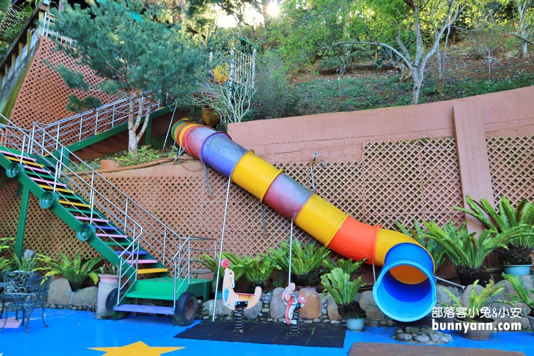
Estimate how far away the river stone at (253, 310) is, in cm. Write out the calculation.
Opposite edges: (244, 315), (262, 304)
Actual size: about 37.9 cm
Apparent size = sqrt((262 - 244)^2 + (315 - 304)^2) = 21 px
Focal length: about 360 px
Distance = focal length * actual size / apparent size = 360 * 37.9 / 21 = 649.7 cm
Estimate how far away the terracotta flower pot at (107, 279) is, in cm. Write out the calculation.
Opposite edges: (99, 278), (118, 279)
Actual size: about 36.9 cm
Apparent size = sqrt((118 - 99)^2 + (279 - 278)^2) = 19 px
Distance = focal length * actual size / apparent size = 360 * 36.9 / 19 = 699.2 cm
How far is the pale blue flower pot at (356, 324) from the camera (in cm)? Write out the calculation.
Opposite edges: (345, 324), (364, 324)
Actual size: about 28.5 cm
Apparent size = 364 - 345 = 19 px
Distance = focal length * actual size / apparent size = 360 * 28.5 / 19 = 540.0 cm
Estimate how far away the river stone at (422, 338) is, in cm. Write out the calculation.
Opposite edges: (412, 337), (430, 338)
Actual size: about 23.9 cm
Apparent size = sqrt((430 - 412)^2 + (338 - 337)^2) = 18 px
Distance = focal length * actual size / apparent size = 360 * 23.9 / 18 = 478.0 cm
